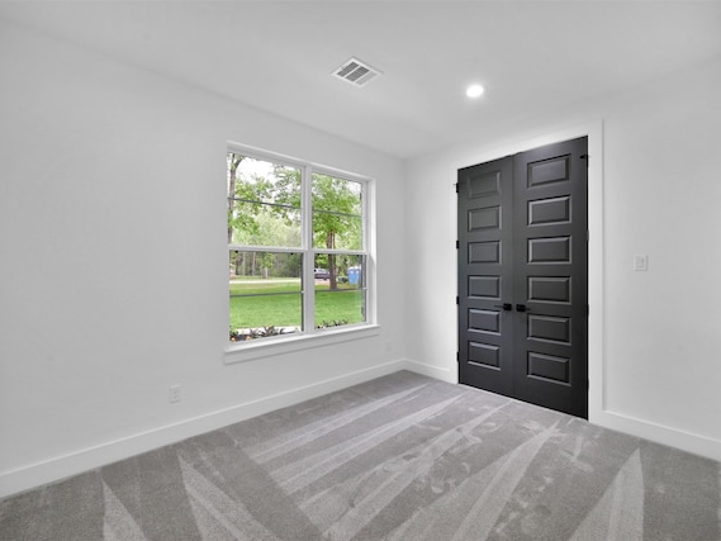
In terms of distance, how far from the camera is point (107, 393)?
2158mm

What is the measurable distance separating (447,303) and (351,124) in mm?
2119

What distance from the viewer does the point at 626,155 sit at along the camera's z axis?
2.68 metres

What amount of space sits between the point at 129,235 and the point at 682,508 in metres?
3.55

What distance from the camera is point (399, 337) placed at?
4231 millimetres

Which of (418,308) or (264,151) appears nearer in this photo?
(264,151)

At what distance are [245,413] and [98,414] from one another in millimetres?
1014

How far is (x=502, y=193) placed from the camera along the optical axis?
11.0 feet

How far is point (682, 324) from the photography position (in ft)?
8.06

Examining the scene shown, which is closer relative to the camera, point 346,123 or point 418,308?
point 346,123

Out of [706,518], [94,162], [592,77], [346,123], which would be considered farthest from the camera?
[346,123]

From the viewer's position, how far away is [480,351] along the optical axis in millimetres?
3555

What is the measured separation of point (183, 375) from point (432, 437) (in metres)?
1.89

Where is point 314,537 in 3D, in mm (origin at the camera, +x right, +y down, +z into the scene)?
(-215, 1247, 1600)

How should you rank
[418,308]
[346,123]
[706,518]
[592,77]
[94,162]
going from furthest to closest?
[418,308] > [346,123] > [592,77] > [94,162] > [706,518]

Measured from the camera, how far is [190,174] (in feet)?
8.36

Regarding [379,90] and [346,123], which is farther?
[346,123]

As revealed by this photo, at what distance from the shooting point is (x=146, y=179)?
234 centimetres

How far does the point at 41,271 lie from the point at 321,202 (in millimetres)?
2293

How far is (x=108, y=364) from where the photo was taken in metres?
2.16

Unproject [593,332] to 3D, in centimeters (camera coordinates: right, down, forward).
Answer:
(185, 50, 282)

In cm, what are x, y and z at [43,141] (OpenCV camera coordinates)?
(-187, -76, 196)

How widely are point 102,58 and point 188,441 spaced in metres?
2.65
